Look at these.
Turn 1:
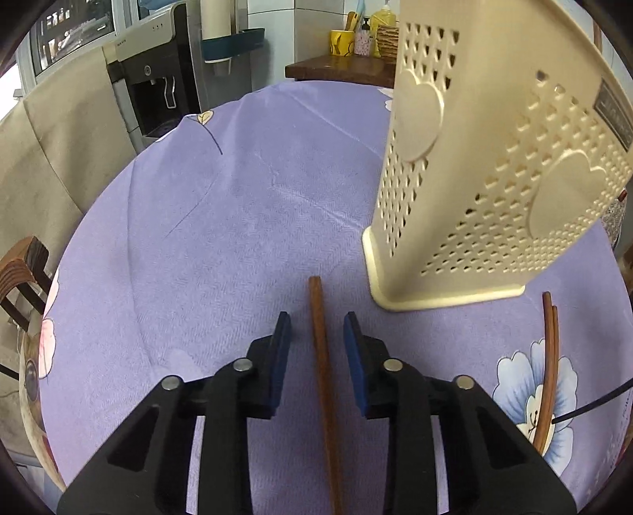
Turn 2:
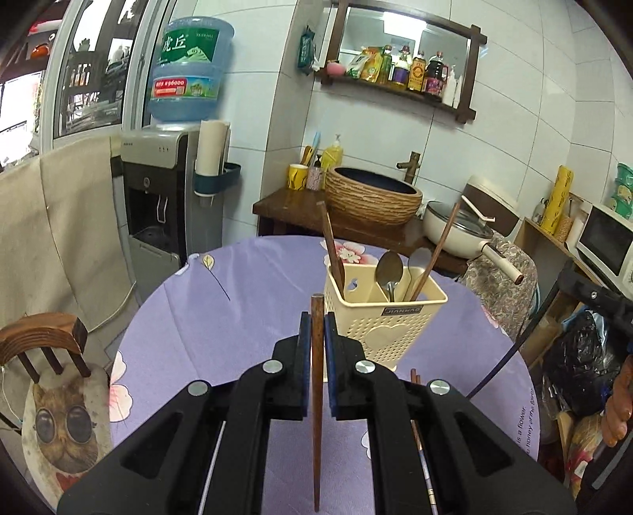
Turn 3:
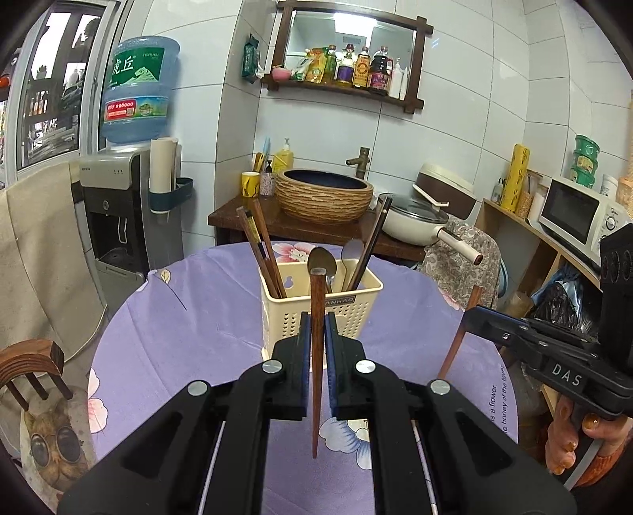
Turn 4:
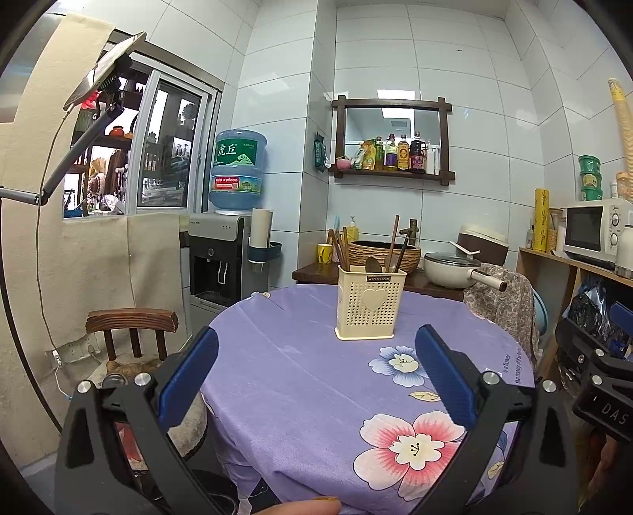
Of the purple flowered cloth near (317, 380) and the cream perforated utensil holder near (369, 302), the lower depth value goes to the purple flowered cloth.
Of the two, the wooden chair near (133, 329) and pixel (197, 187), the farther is pixel (197, 187).
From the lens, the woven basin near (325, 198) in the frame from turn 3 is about 77.6 centimeters away.
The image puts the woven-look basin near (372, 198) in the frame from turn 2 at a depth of 74.5 centimeters.
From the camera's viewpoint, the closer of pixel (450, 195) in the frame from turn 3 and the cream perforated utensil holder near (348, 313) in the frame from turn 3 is the cream perforated utensil holder near (348, 313) in the frame from turn 3.
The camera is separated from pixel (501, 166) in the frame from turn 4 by 109.7 centimeters.
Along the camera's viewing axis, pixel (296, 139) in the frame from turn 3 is 107.9 centimeters out.
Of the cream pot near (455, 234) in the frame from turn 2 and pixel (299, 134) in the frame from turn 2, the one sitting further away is pixel (299, 134) in the frame from turn 2.
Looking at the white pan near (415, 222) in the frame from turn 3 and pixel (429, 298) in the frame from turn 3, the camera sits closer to pixel (429, 298) in the frame from turn 3.
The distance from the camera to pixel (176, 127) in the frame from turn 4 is 98.7 centimeters.
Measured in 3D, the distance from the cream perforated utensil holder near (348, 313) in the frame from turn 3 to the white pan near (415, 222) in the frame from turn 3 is 56.4 centimeters.
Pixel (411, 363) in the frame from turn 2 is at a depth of 34.8 centimeters.
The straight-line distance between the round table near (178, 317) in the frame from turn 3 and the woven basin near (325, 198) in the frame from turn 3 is 57.0 centimeters.
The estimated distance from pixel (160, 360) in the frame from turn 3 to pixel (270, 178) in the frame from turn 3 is 90.4 centimeters.
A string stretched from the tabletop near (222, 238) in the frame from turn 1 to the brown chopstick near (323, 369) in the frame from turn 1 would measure 10.6 centimeters.
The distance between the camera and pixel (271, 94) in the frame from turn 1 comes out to 30.1 centimeters.
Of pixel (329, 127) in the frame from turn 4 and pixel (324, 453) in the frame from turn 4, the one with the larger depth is pixel (329, 127) in the frame from turn 4.
